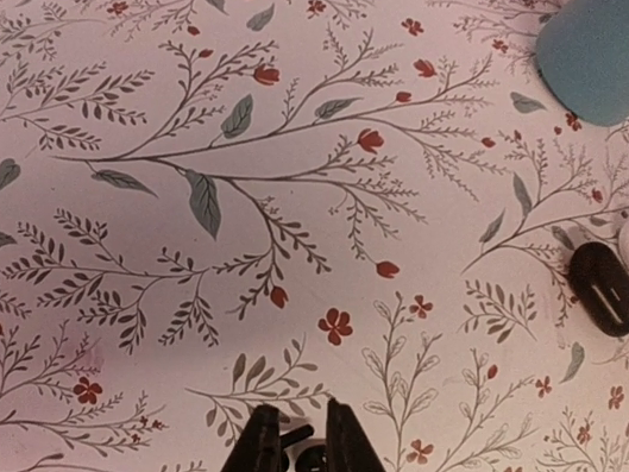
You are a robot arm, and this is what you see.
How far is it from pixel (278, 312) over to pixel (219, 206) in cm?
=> ~6.2 cm
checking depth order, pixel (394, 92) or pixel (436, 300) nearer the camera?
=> pixel (436, 300)
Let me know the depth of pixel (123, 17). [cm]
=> ~23.2 cm
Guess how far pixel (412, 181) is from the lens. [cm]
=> ~22.3 cm
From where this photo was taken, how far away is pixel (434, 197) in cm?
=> ~22.2 cm
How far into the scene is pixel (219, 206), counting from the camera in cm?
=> ~20.4 cm
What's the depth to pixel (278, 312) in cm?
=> ~19.3 cm
